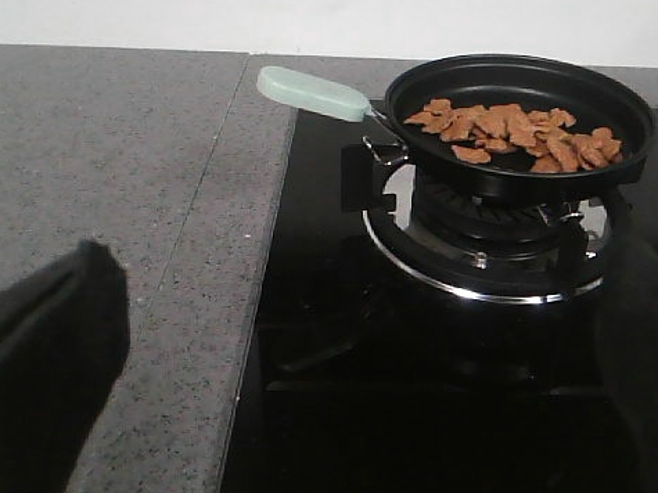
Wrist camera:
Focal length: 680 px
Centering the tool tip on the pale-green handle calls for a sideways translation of 0.046 meters to the left.
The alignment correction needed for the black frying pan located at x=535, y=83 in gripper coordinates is 0.115 meters to the right and 0.053 meters down.
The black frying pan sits 0.489 meters from the camera.
